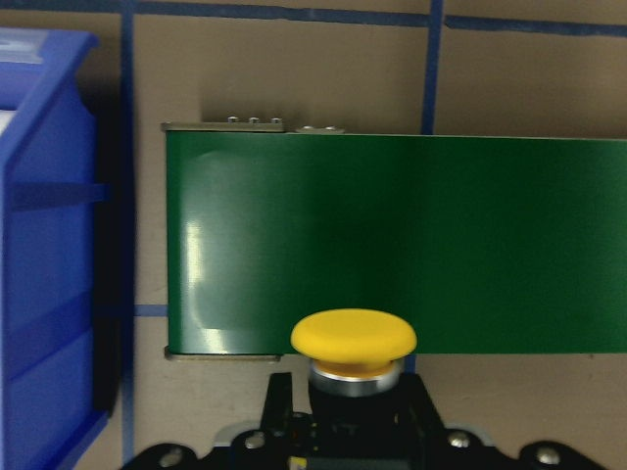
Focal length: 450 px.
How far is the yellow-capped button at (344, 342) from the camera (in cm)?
16.1
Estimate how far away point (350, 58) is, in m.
0.339
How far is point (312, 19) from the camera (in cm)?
33.5
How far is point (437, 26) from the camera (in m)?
0.338
